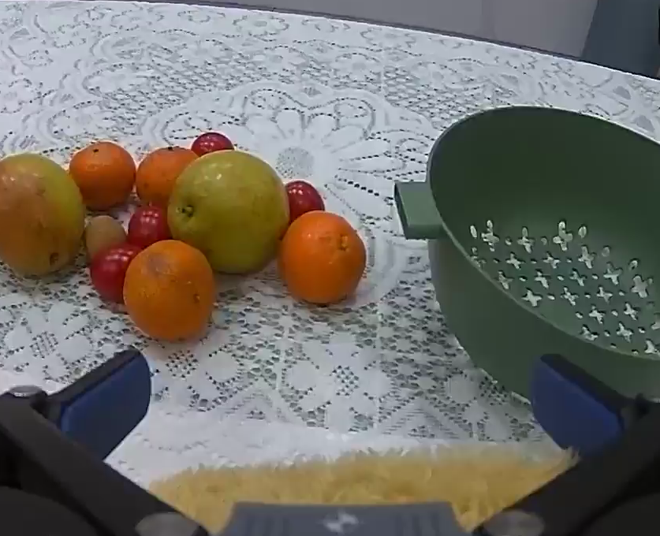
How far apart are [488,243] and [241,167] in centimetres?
16.3

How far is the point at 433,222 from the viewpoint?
0.801ft

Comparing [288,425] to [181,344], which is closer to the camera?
[288,425]

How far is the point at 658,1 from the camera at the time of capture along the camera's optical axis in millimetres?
1326

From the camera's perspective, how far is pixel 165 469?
24.0 centimetres

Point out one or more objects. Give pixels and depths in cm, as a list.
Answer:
- reddish-orange mango (28, 213): 27.7 cm
- green colander (600, 239): 36.3 cm
- big yellow-green pear (229, 209): 28.9 cm
- fruits (178, 221): 28.9 cm

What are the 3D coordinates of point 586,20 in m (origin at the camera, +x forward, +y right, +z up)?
(1.623, 0.812, 0.768)

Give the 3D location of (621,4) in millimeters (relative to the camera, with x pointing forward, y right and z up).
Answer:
(1399, 825, 729)

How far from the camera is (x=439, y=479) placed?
0.134 metres

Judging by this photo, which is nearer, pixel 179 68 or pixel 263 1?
pixel 179 68

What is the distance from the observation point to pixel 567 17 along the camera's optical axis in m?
1.627

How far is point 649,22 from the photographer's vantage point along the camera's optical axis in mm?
1374

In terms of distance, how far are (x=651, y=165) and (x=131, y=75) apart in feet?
1.405

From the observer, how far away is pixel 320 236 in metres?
0.296

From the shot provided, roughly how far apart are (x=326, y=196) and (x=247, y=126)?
0.101 metres

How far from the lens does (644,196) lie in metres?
0.338

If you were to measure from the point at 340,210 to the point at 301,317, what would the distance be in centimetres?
9.4
